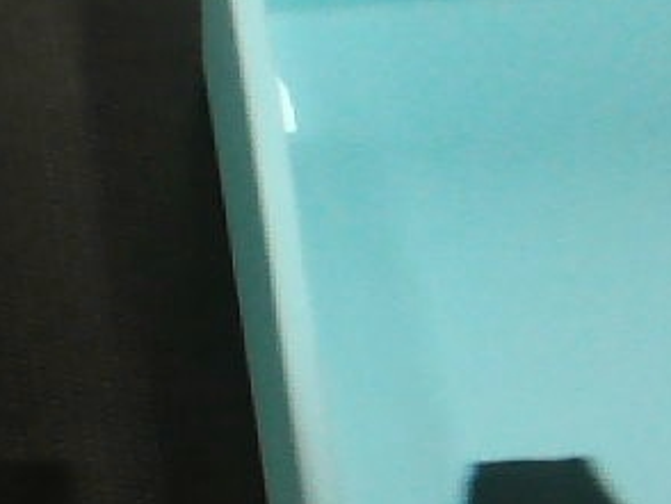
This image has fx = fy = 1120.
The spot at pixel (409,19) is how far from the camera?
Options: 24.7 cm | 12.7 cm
24.7 cm
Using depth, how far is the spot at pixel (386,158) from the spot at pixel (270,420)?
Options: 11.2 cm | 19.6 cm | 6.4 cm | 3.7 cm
6.4 cm
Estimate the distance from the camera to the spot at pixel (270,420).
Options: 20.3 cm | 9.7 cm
20.3 cm
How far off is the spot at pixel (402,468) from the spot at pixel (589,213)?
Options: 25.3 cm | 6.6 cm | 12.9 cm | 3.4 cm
6.6 cm
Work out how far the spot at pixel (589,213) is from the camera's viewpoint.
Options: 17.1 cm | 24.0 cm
24.0 cm
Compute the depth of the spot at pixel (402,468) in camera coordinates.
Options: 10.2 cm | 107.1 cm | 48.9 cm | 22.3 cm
22.3 cm
